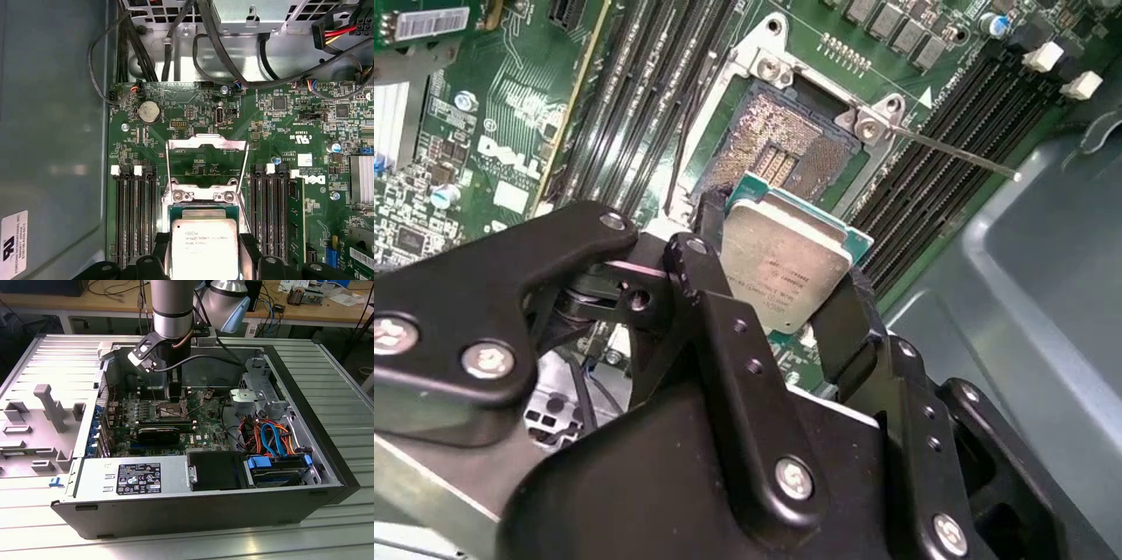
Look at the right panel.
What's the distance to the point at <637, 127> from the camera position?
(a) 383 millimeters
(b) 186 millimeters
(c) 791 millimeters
b
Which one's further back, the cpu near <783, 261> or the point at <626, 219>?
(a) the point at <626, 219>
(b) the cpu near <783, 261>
b
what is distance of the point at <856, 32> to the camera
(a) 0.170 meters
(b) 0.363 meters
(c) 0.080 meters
a
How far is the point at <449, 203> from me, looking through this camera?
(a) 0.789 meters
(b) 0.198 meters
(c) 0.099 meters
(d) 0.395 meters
b
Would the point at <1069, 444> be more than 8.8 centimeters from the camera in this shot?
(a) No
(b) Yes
b
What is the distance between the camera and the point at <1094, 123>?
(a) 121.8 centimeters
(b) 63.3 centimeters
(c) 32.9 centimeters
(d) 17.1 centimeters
d
